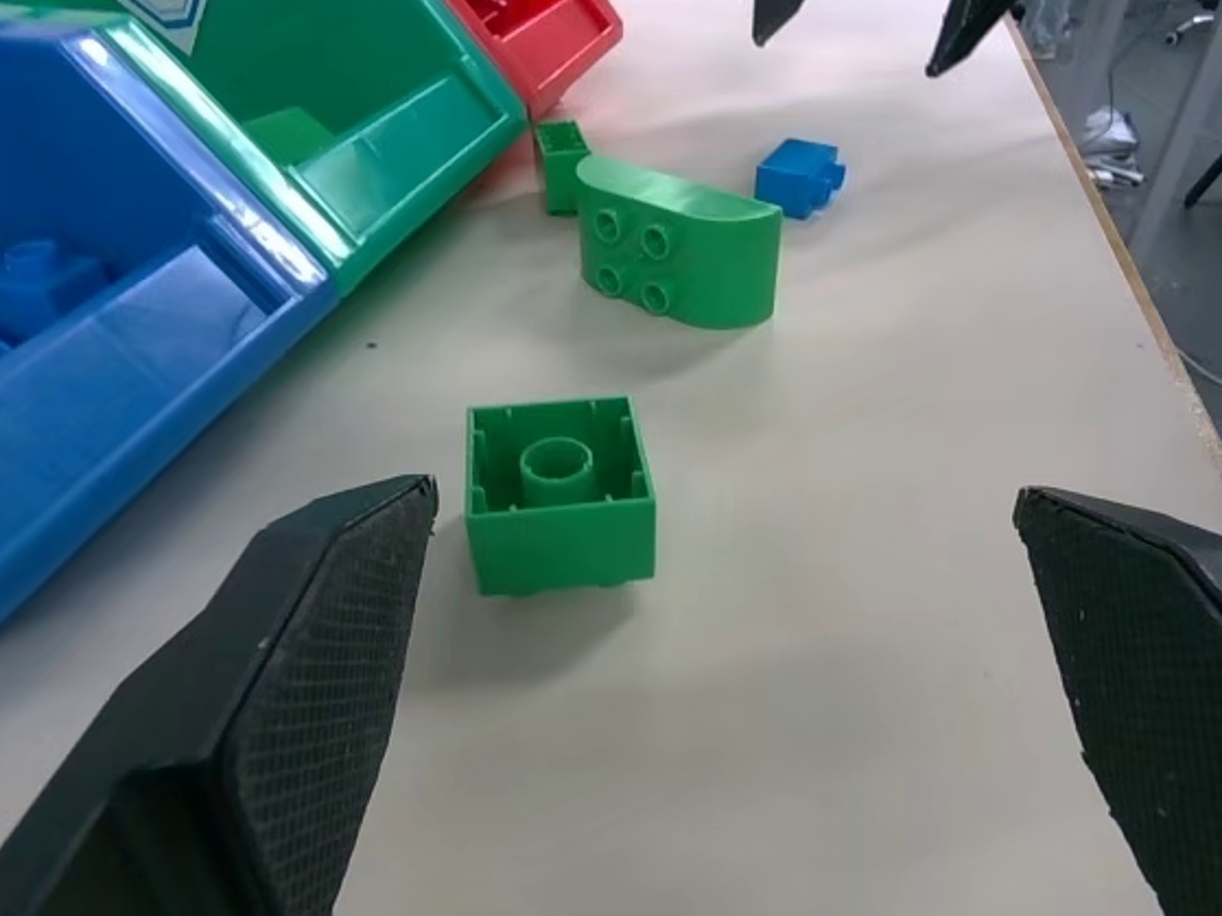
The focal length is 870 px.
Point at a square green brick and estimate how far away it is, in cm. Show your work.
Location: (560, 492)
Opposite edges: (551, 402), (566, 587)
Span in pixels = √((566 - 551)² + (587 - 402)²) = 186 px
Actual span ≈ 3.5 cm
Distance = focal length · actual span / span in pixels = 870 · 3.5 / 186 = 16.4 cm
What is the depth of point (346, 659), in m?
0.075
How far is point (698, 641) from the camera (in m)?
0.150
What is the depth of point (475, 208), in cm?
29.0
